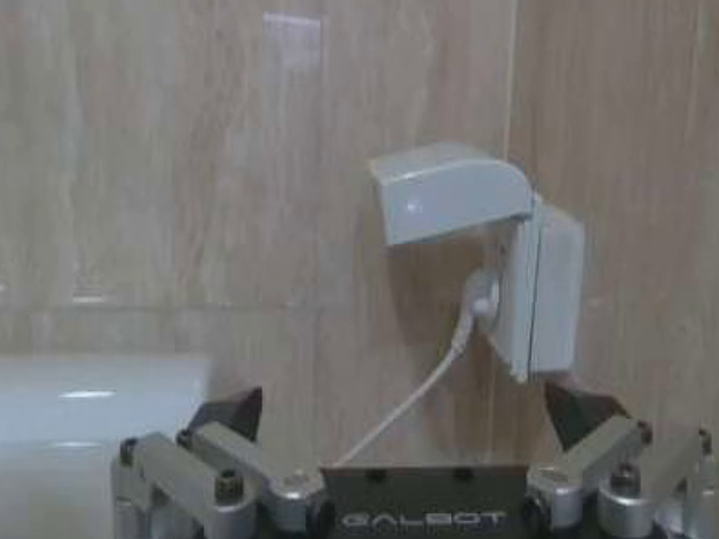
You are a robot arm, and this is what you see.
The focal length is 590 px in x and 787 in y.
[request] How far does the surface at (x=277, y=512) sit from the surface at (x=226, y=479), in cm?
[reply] 1.3 centimeters.
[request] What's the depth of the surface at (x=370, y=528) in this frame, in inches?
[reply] 5.0 inches.
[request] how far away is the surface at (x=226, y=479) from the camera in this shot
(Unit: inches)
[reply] 5.2 inches.
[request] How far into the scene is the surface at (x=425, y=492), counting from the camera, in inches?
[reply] 5.3 inches.
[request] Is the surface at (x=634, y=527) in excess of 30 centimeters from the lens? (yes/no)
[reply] No.
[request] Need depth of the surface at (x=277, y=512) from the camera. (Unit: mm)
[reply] 126 millimeters.
